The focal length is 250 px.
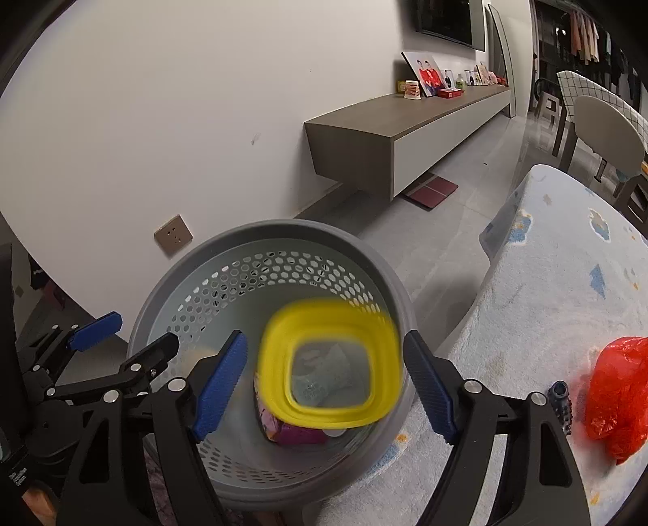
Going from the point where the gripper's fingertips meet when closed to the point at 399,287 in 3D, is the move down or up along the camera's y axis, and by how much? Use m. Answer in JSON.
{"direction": "up", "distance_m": 0.028}

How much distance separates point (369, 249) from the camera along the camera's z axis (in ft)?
0.692

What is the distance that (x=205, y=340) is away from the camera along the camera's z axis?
0.290 m

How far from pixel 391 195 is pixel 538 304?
56.5 centimetres

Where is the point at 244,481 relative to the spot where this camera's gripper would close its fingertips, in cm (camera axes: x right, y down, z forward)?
(-6.3, 12.1, 0.6)

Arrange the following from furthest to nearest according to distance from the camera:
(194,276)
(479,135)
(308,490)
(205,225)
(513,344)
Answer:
(479,135) → (205,225) → (194,276) → (513,344) → (308,490)

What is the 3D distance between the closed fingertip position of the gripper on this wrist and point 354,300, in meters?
0.141

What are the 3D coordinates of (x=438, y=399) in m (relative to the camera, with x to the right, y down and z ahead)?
(0.040, 0.044, 0.074)

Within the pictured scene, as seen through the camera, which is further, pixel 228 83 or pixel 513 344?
pixel 228 83

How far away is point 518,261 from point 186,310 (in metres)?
0.373

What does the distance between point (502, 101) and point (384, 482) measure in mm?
2551

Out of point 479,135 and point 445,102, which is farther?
point 479,135

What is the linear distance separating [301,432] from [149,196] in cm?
60.7

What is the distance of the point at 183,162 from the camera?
501mm

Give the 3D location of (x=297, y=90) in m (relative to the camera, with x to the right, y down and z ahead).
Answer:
(-0.085, -0.565, 0.600)

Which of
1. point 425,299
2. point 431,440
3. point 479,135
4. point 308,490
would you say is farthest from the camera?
point 479,135

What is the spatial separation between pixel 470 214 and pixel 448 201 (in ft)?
0.375

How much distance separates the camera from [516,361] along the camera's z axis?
14.7 cm

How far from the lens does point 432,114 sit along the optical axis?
648 millimetres

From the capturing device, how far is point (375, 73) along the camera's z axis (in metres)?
0.745

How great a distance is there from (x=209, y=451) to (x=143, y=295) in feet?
1.918

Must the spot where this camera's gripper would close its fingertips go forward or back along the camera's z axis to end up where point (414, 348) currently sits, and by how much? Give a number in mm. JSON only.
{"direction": "back", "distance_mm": 27}

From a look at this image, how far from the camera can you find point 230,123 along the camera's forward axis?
0.529 metres

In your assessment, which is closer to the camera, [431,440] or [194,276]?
[431,440]

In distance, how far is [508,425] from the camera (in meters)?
0.057

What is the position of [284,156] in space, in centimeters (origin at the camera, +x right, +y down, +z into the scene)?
(-13.0, -37.7, 71.0)

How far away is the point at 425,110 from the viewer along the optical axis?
0.681 meters
